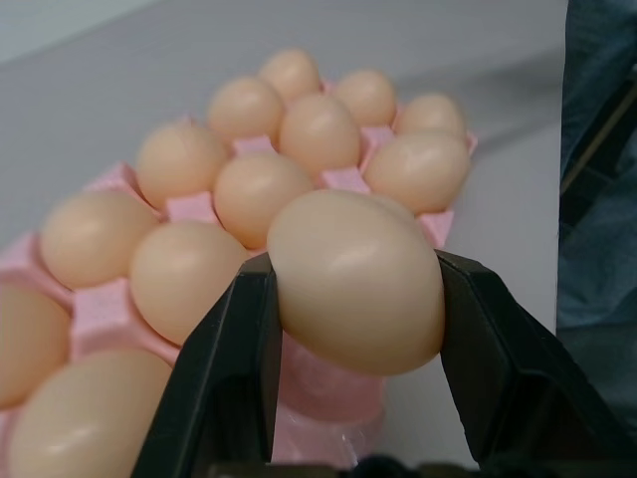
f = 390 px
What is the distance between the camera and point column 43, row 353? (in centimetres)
11.2cm.
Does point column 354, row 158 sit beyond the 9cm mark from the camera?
Yes.
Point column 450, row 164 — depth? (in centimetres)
16.1cm.
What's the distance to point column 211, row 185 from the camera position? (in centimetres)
15.4cm.
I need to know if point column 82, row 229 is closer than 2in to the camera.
No.
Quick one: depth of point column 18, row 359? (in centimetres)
10.6cm.
